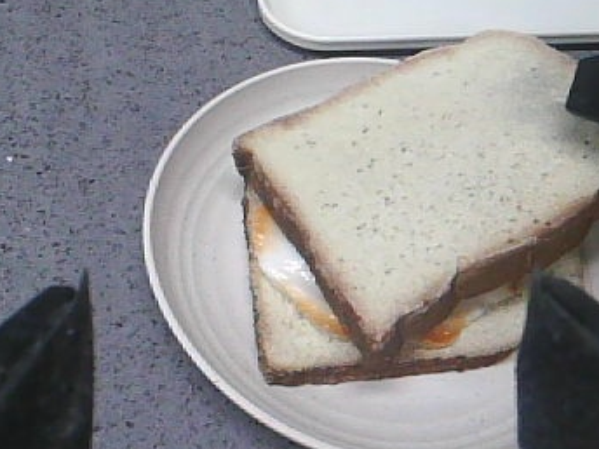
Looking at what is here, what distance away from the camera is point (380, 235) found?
30.0cm

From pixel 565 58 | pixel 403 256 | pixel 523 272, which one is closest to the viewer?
pixel 403 256

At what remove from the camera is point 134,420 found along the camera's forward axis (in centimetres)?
30.8

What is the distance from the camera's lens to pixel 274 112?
1.278 feet

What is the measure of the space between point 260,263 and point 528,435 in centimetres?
22.3

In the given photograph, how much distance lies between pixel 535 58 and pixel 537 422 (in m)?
0.27

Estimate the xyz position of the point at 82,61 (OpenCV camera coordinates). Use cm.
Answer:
(-10.7, -8.0, 41.8)

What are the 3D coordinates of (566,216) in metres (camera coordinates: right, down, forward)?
(0.096, -0.003, 0.309)

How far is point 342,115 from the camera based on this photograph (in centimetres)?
34.3

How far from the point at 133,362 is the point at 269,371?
0.172 ft

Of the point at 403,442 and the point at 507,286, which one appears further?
the point at 507,286

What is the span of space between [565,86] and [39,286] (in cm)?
22.2

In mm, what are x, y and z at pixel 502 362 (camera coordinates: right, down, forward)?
(77, 52, 333)

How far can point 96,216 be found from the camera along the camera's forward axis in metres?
0.36

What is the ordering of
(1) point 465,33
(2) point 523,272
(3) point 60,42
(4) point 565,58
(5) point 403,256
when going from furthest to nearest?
(1) point 465,33 → (3) point 60,42 → (4) point 565,58 → (2) point 523,272 → (5) point 403,256

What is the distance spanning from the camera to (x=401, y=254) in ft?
0.97

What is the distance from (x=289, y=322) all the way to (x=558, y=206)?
106 mm

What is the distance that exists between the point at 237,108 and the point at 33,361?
0.30 metres

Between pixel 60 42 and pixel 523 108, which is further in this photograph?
pixel 60 42

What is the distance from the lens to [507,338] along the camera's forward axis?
323 mm

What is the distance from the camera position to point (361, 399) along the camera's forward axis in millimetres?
319

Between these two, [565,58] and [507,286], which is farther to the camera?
[565,58]

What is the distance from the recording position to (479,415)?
318 millimetres
